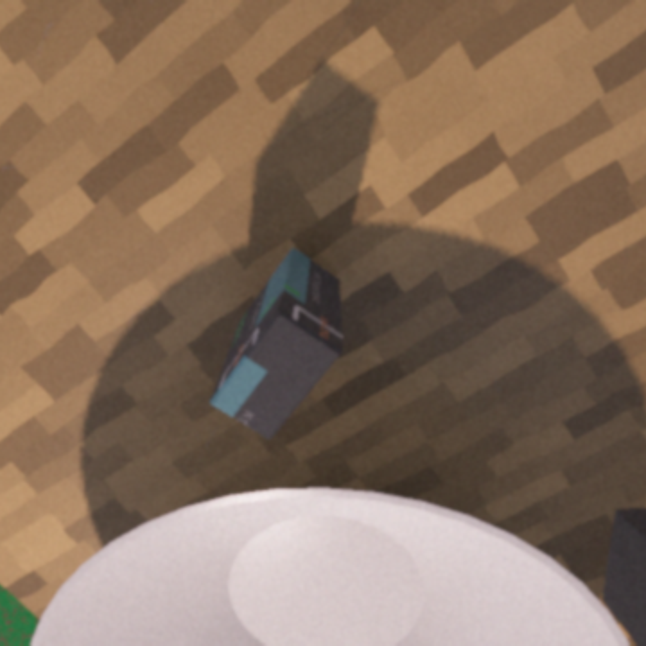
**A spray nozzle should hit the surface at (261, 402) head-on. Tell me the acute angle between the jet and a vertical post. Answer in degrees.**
0 deg.

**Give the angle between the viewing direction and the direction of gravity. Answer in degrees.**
22 deg.

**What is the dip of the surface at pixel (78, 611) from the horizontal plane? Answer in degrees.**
47 deg.

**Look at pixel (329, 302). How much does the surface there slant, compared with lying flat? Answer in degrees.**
90 deg.

